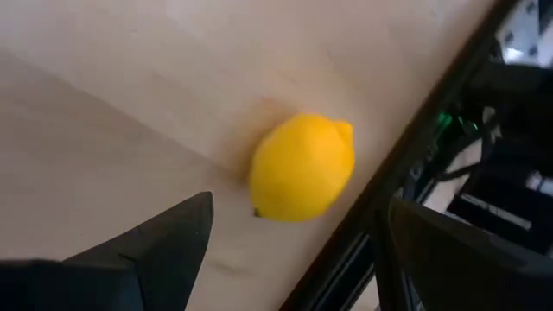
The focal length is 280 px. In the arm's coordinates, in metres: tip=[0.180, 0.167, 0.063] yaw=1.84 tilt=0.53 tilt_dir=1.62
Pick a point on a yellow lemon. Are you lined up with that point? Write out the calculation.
Yellow lemon: pixel (304, 156)
Where the gripper would land: (230, 134)
Error right in the image ≈ 0.028 m
Error up in the image ≈ -0.005 m
Image right, in the arm's axes = (cos(yaw), sin(yaw)) = (cos(1.84), sin(1.84)) = (-0.266, 0.964)
Image up, in the arm's axes = (-sin(yaw), cos(yaw)) = (-0.964, -0.266)
Move = error right × image right + error up × image up = 0.028 × (-0.266, 0.964) + (-0.005) × (-0.964, -0.266) = (-0.003, 0.028) m
Target = tip + move = (0.180, 0.167) + (-0.003, 0.028) = (0.177, 0.195) m
Distance to move = √((-0.003)² + 0.028²) = 0.028 m
Lined up (within 0.02 m)? 0.028 ≥ 0.02, so no
